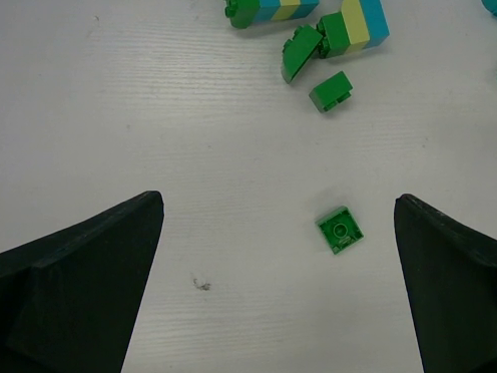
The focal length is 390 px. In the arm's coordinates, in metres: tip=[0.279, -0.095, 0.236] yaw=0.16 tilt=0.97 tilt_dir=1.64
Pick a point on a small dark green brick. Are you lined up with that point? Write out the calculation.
Small dark green brick: at (339, 228)
Spot straight below the gripper: (254, 193)
Error right in the picture ≈ 0.078 m
Error up in the picture ≈ -0.033 m
Picture right, in the arm's axes = (cos(yaw), sin(yaw)) = (cos(0.16), sin(0.16)) = (0.987, 0.159)
Picture up, in the arm's axes = (-sin(yaw), cos(yaw)) = (-0.159, 0.987)
Move = error right × picture right + error up × picture up = 0.078 × (0.987, 0.159) + (-0.033) × (-0.159, 0.987) = (0.082, -0.020) m
New position = tip + move = (0.279, -0.095) + (0.082, -0.020) = (0.361, -0.115) m
Distance to move = √(0.082² + (-0.020)²) = 0.084 m
Lined up (within 0.02 m)? 0.084 ≥ 0.02, so no
